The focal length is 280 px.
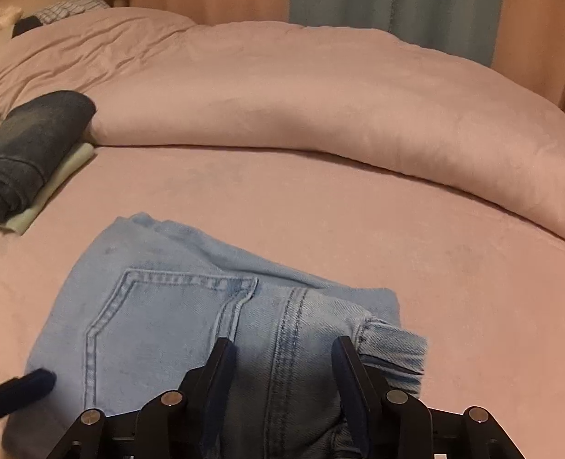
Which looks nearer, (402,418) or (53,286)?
(402,418)

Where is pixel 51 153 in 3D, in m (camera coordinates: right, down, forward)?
(-0.328, -0.124, 0.303)

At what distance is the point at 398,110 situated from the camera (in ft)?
0.977

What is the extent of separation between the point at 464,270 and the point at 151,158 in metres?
0.385

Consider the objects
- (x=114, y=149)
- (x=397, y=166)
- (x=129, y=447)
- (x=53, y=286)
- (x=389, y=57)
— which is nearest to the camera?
(x=129, y=447)

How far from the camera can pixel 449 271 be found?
21.5 cm

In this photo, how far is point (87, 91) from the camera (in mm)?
476

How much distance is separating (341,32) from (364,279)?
33.19 inches

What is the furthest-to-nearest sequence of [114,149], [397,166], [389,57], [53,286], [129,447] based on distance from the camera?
1. [389,57]
2. [114,149]
3. [397,166]
4. [53,286]
5. [129,447]

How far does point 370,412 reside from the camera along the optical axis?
6.7cm

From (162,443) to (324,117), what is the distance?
0.320m

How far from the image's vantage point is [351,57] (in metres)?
0.531

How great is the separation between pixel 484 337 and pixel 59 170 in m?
0.542

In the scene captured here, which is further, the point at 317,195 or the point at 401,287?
the point at 317,195

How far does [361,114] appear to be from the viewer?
29.9 centimetres

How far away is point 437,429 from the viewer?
0.190 ft

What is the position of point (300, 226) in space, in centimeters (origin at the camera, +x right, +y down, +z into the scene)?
(1.6, -0.3, 25.4)

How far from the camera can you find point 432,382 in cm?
14.7

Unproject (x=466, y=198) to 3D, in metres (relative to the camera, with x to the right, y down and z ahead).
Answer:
(0.215, -0.043, 0.288)

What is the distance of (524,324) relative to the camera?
6.73 inches

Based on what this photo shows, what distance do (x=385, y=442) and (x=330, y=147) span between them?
0.978ft

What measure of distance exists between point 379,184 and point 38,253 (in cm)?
38.5

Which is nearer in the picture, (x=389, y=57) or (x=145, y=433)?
(x=145, y=433)
